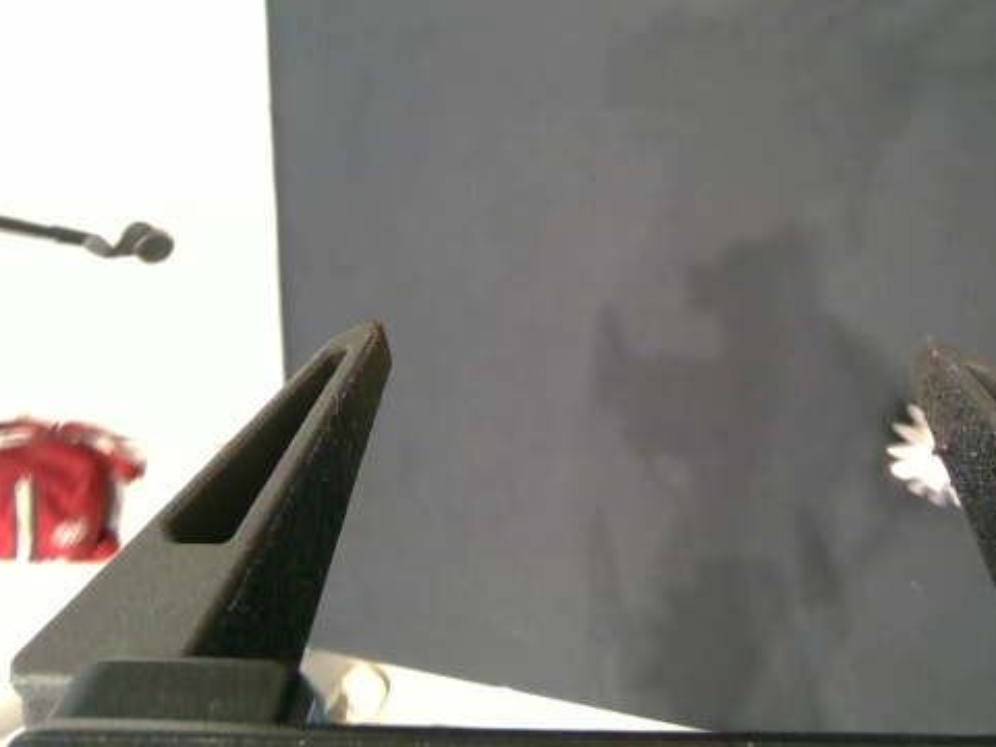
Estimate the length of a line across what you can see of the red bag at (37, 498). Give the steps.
Physical size ≈ 29.7 cm
Opposite edges: (37, 422), (37, 559)
Size in the image = 559 − 422 = 137 px
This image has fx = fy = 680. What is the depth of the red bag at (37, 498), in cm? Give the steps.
Distance from the camera = focal length × physical size ÷ size in the image = 680 × 29.7 ÷ 137 = 147.4 cm
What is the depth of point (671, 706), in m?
0.379
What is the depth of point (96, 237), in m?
1.245
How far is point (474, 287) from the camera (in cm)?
35.8
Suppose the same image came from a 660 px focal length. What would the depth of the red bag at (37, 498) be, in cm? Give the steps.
Distance from the camera = focal length × physical size ÷ size in the image = 660 × 29.7 ÷ 137 = 143.1 cm
